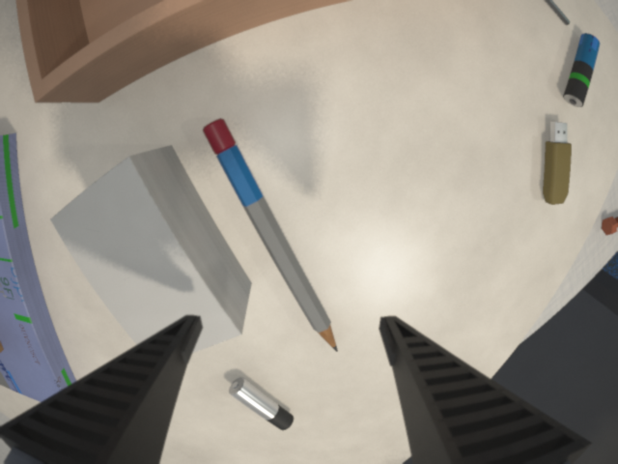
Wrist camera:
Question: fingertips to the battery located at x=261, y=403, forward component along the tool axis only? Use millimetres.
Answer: Around 42 mm forward.

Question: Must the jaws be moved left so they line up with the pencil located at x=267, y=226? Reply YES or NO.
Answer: YES

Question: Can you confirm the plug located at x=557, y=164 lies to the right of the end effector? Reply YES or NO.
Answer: YES

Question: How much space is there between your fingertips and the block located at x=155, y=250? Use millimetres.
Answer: approx 55 mm

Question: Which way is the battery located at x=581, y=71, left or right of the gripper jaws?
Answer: The battery located at x=581, y=71? right.

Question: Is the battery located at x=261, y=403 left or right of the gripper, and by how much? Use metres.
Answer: Best guess: 0.023 m to the left.

